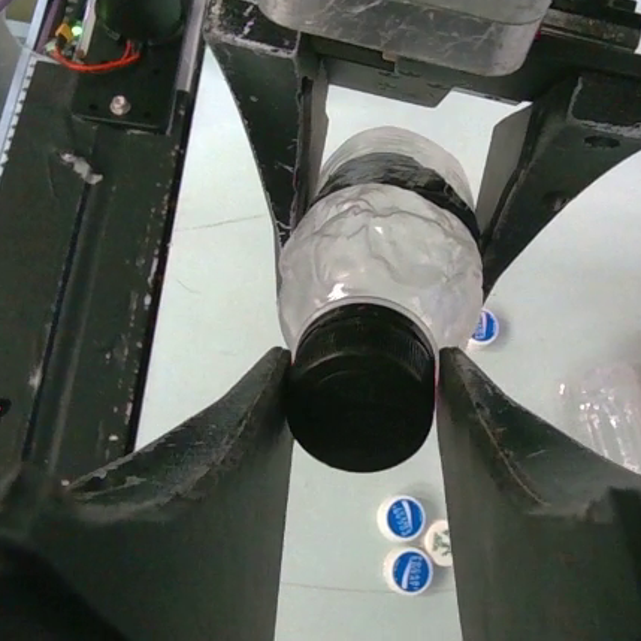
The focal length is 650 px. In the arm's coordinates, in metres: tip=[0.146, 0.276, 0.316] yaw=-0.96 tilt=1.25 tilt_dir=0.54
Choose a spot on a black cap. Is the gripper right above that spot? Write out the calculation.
Black cap: at (363, 368)
Going straight down, the gripper lands at: (363, 360)
Offset right in the picture ≈ -0.004 m
Offset up in the picture ≈ -0.008 m
Picture right, in the arm's axes = (cos(yaw), sin(yaw)) = (cos(-0.96), sin(-0.96)) = (0.574, -0.819)
Picture up, in the arm's axes = (-sin(yaw), cos(yaw)) = (0.819, 0.574)
Move = offset right · picture right + offset up · picture up = -0.004 · (0.574, -0.819) + (-0.008) · (0.819, 0.574) = (-0.009, -0.001) m
New position = tip + move = (0.146, 0.276) + (-0.009, -0.001) = (0.137, 0.275) m
Length of the move = √((-0.009)² + (-0.001)²) = 0.009 m
Lined up (within 0.02 m)? 0.009 < 0.02, so yes
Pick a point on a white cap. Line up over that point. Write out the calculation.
White cap: at (407, 565)
Going straight down, the gripper lands at: (363, 360)
Offset right in the picture ≈ 0.084 m
Offset up in the picture ≈ -0.061 m
Picture right, in the arm's axes = (cos(yaw), sin(yaw)) = (cos(-0.96), sin(-0.96)) = (0.574, -0.819)
Picture up, in the arm's axes = (-sin(yaw), cos(yaw)) = (0.819, 0.574)
Move = offset right · picture right + offset up · picture up = 0.084 · (0.574, -0.819) + (-0.061) · (0.819, 0.574) = (-0.002, -0.104) m
New position = tip + move = (0.146, 0.276) + (-0.002, -0.104) = (0.144, 0.172) m
Length of the move = √((-0.002)² + (-0.104)²) = 0.104 m
Lined up before moving (within 0.02 m)? 0.104 ≥ 0.02, so no
